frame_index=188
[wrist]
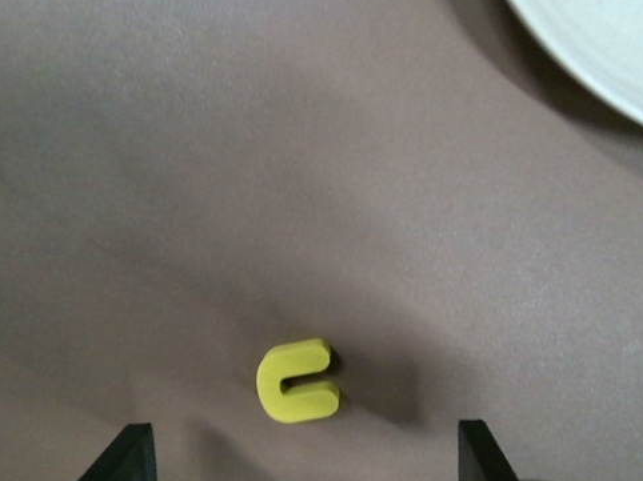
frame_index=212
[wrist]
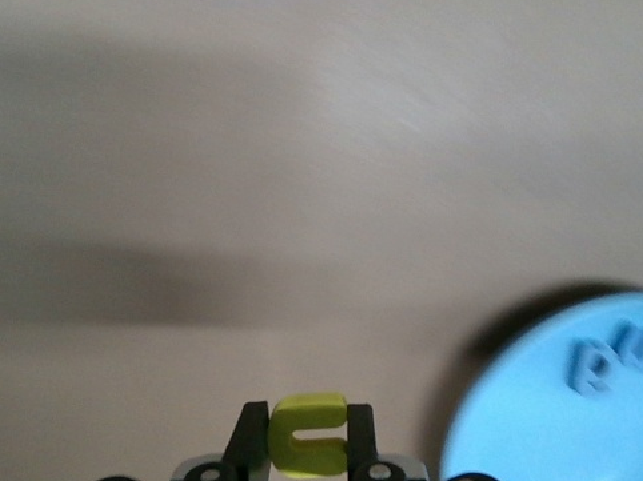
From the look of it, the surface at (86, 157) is 23.3 centimetres from the camera.
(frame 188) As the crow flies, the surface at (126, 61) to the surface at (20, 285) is 7.9 centimetres.
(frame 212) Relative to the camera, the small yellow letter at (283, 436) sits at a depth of 14.3 centimetres.
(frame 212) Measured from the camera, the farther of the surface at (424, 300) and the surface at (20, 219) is the surface at (424, 300).
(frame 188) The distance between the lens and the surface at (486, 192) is 16.1 centimetres.
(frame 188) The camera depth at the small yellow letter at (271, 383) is 15.9 centimetres.
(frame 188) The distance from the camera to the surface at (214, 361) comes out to 16.8 centimetres.
